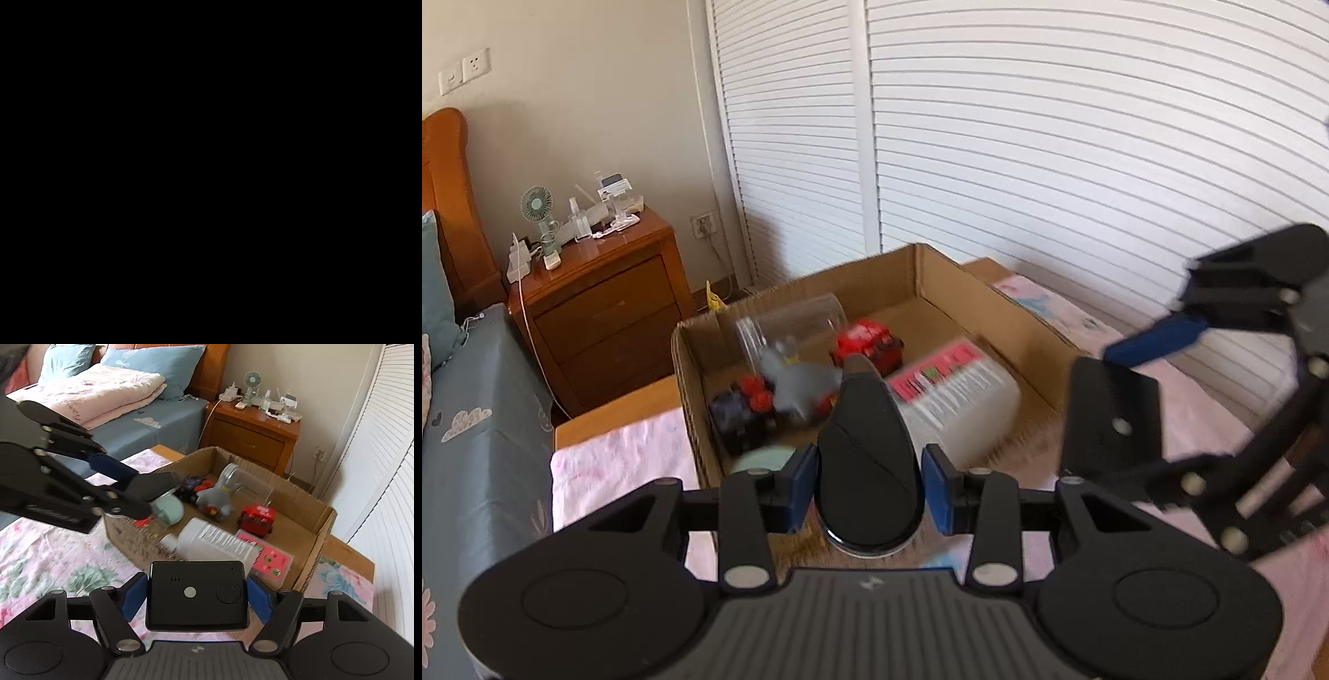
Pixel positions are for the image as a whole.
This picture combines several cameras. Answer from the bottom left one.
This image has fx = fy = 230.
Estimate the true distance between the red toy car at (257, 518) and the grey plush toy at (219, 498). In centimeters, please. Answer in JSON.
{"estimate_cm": 6.3}
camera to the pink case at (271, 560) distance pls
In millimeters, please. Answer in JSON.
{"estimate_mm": 294}
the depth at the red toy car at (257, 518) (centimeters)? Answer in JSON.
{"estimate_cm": 33.8}
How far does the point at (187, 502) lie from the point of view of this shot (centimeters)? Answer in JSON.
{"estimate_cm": 37.7}
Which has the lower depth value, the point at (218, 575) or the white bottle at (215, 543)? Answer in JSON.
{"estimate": "point at (218, 575)"}
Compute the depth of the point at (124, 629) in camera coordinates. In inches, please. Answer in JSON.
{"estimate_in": 2.4}
